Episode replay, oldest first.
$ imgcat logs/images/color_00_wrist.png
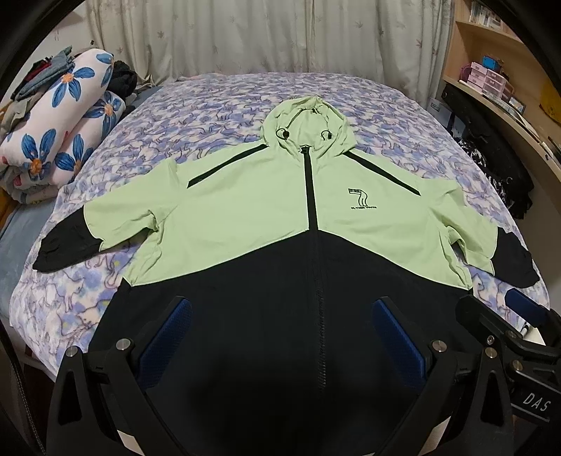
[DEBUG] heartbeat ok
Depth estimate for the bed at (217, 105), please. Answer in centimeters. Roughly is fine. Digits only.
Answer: 66
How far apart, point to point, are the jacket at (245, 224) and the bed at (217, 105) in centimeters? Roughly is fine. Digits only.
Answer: 59
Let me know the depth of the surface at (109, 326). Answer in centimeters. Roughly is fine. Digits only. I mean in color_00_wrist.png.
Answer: 21
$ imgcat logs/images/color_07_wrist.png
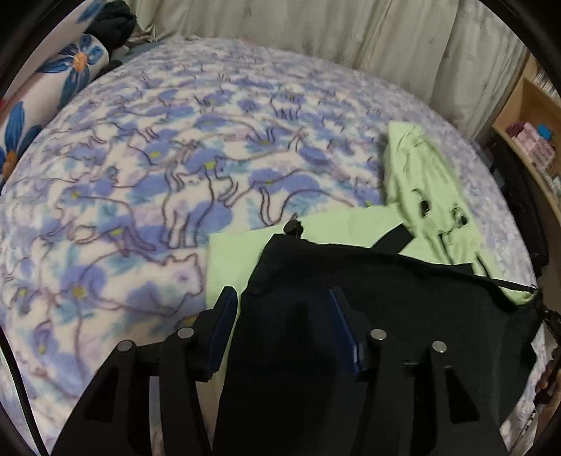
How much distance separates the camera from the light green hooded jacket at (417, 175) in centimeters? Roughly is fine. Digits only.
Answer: 29
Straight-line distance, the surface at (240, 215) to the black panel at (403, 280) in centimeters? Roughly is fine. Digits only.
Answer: 17
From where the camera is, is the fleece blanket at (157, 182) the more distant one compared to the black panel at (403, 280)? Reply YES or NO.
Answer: YES
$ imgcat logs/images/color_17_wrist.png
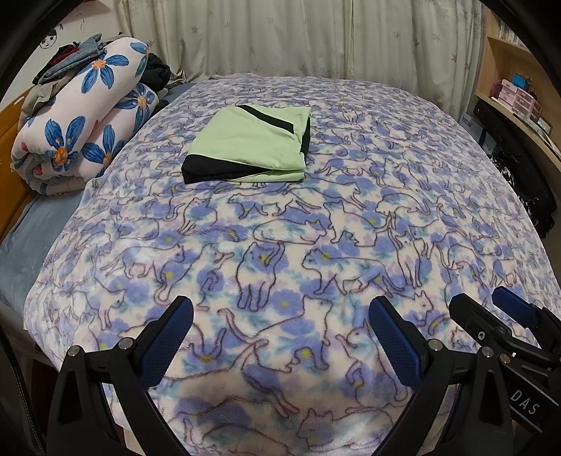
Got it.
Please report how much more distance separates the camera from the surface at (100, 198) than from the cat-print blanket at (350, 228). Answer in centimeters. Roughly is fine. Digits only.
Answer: 8
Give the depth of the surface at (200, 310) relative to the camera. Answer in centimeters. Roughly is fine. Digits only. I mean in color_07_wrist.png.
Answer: 15
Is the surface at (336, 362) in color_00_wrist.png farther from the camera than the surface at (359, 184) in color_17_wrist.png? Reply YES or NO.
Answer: NO
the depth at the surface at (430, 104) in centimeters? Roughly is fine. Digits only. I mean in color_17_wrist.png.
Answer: 84
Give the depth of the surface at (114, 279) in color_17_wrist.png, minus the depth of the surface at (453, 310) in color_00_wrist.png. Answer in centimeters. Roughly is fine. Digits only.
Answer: 4
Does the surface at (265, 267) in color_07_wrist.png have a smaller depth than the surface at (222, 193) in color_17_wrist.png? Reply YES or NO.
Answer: YES
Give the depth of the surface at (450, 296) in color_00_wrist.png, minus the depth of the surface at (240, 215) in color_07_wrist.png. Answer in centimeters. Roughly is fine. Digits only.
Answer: 4
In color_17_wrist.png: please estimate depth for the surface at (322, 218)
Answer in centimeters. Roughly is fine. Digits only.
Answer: 37
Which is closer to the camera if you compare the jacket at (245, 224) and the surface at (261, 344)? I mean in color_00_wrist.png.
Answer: surface at (261, 344)
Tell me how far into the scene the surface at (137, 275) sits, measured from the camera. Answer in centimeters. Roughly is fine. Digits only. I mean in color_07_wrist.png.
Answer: 15
